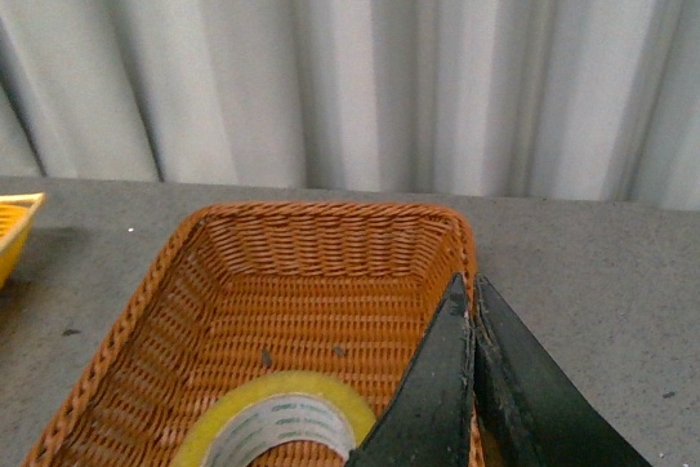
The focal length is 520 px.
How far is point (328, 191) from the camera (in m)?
0.61
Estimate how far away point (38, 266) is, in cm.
48.9
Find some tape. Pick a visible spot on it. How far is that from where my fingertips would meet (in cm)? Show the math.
Where the fingertips would meet: at (453, 285), depth ≈ 10.0 cm
Tape: at (279, 428), depth ≈ 31.6 cm
Ahead = object depth − fingertip depth = 31.6 − 10.0 = 21.6 cm
Right of the fingertips ≈ -9.1 cm
Down from the fingertips ≈ 13.8 cm
Total distance = √(ahead² + right² + down²) = √(21.6² + (-9.1)² + 13.8²) = 27.2 cm
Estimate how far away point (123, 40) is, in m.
0.53
